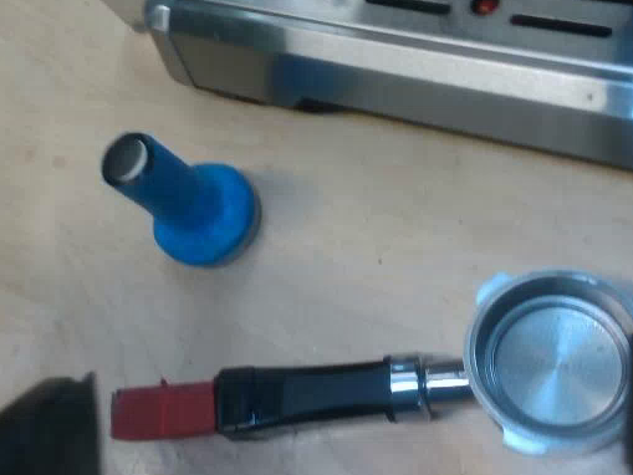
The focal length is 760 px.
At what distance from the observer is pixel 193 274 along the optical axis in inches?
13.95

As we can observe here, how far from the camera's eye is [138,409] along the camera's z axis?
1.014ft

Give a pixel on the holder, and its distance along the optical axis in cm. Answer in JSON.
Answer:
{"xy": [550, 362], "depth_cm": 25.9}

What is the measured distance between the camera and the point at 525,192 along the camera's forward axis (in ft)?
1.009

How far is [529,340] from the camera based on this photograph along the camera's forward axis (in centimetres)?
26.3

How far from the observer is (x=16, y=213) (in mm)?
410

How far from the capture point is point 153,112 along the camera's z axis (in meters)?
0.400

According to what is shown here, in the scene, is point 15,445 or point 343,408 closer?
point 15,445

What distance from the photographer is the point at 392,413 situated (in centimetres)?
27.8

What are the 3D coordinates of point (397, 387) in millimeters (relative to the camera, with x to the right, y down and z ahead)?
(29, 55, 276)

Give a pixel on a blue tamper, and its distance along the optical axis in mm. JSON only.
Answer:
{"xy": [190, 210], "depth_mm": 326}

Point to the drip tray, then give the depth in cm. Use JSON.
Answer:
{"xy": [433, 44], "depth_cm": 28.4}

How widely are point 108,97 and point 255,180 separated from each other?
11.1cm

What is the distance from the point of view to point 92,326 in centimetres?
36.5

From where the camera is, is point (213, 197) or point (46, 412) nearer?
point (46, 412)

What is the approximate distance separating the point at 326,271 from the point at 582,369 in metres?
0.117

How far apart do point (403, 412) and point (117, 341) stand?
0.485 ft

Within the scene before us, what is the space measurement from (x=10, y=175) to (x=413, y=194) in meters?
0.229

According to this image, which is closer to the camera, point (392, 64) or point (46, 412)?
point (46, 412)

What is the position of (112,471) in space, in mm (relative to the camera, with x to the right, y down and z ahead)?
(-88, 101, 334)
